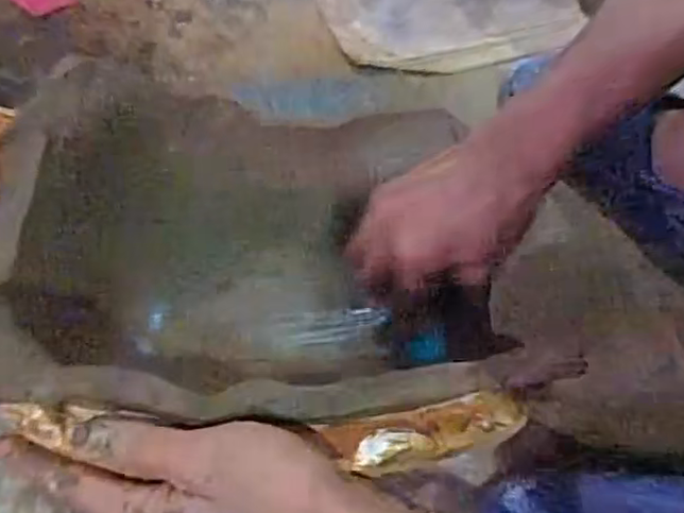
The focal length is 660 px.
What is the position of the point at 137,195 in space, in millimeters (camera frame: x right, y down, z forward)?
(-150, -45, 474)

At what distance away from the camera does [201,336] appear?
18.83 inches

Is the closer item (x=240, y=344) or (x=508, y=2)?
(x=240, y=344)

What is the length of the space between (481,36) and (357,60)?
0.14 meters

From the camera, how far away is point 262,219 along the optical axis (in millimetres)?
506

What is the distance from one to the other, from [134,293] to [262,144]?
0.14 meters

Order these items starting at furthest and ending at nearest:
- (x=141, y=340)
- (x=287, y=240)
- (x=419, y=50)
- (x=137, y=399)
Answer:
(x=419, y=50) → (x=287, y=240) → (x=141, y=340) → (x=137, y=399)

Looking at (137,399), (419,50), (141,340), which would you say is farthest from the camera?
(419,50)

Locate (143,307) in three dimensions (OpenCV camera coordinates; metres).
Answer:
(-0.144, 0.037, 0.469)

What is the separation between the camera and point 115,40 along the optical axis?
644mm

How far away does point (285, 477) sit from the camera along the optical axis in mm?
264

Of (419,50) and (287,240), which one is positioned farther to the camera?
(419,50)

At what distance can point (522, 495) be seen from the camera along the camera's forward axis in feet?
1.47

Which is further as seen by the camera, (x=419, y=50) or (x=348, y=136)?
(x=419, y=50)

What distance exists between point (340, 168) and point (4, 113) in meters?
0.24

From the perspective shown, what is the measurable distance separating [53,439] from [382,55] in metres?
0.53

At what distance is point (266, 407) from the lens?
0.31 metres

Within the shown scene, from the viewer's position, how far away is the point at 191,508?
0.852 feet

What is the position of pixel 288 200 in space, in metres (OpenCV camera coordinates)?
(-0.042, -0.043, 0.507)

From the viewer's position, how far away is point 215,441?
0.886 feet

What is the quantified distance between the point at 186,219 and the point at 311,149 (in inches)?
4.25

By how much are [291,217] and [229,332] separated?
101mm

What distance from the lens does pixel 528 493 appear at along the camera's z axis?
0.45 meters
